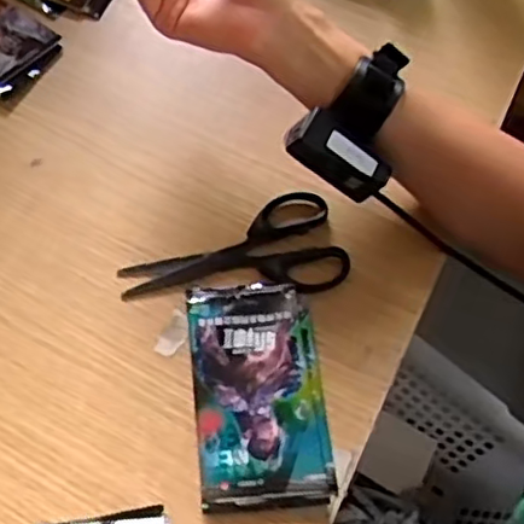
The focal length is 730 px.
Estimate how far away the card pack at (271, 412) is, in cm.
45.1
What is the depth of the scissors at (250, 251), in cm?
50.7
